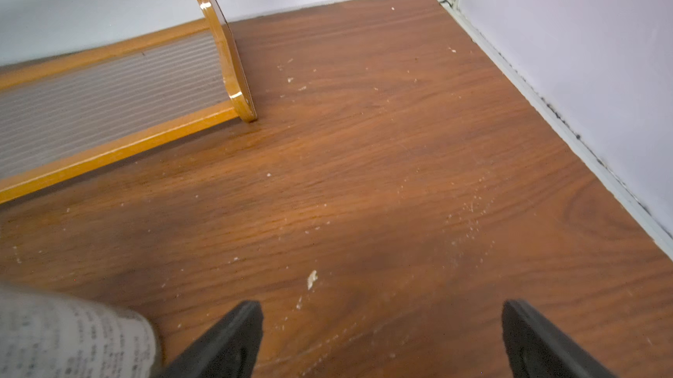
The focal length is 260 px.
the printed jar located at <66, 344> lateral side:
left
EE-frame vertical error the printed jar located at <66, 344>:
down: 0.6 inches
